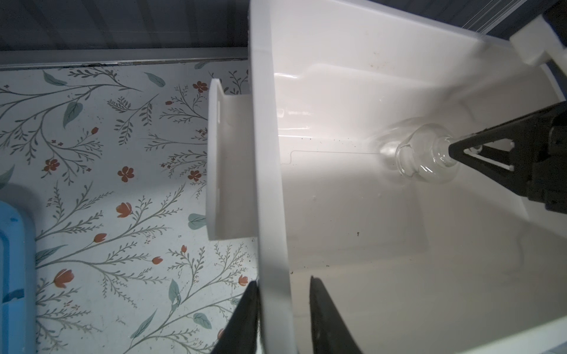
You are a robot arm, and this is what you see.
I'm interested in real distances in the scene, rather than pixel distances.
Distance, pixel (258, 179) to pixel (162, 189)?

roughly 0.20 m

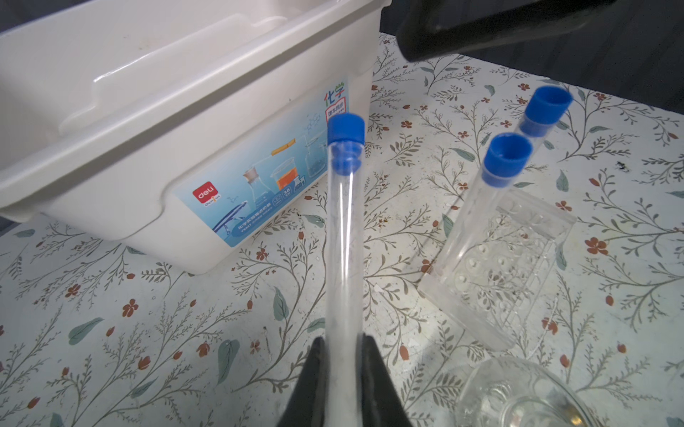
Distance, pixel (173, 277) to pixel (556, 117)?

roughly 0.34 m

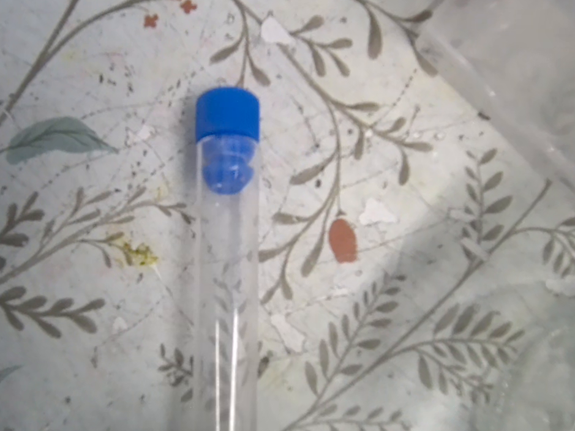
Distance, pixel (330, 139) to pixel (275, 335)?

roughly 0.05 m

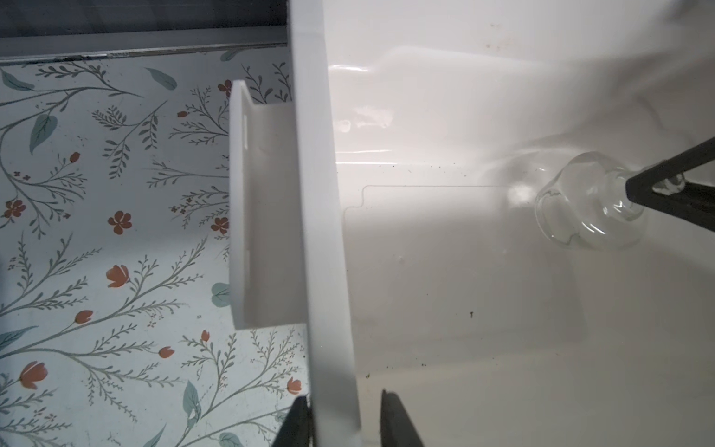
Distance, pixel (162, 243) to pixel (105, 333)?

roughly 0.07 m

